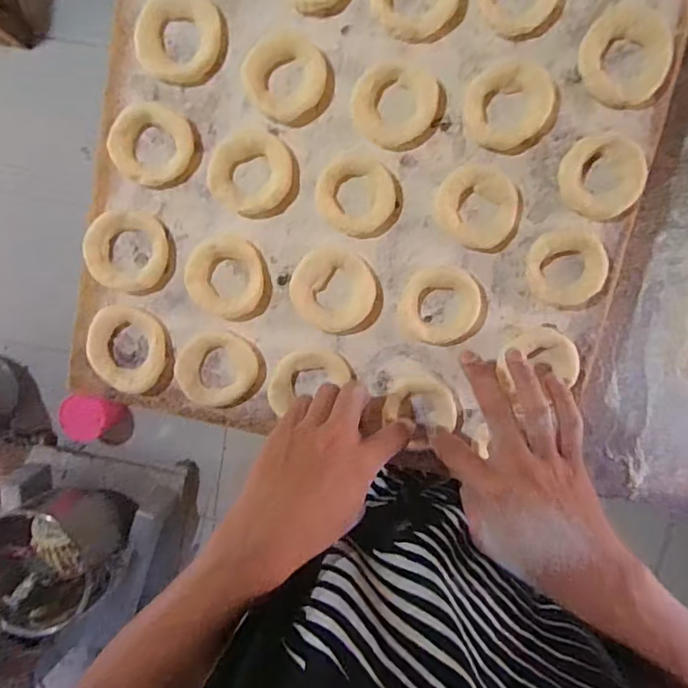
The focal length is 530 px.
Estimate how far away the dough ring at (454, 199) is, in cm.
40.3
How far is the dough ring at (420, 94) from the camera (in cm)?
39.5
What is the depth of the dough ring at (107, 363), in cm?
43.8
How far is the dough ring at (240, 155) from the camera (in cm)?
41.2
